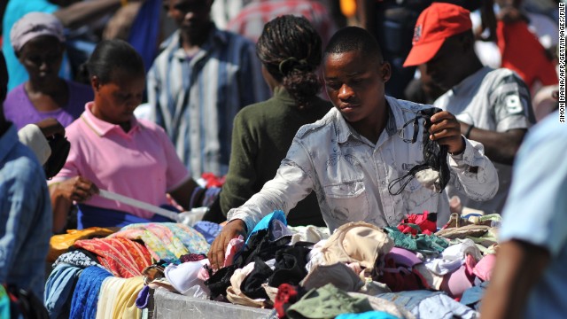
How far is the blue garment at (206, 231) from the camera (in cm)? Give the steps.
Edge pixels: (195, 223), (213, 241)
Actual size: about 13.8 cm
Size in pixels = sqrt((213 - 195)^2 + (241 - 223)^2) = 25 px
Focal length: about 1790 px
Distance = focal length * actual size / size in pixels = 1790 * 13.8 / 25 = 988.1 cm
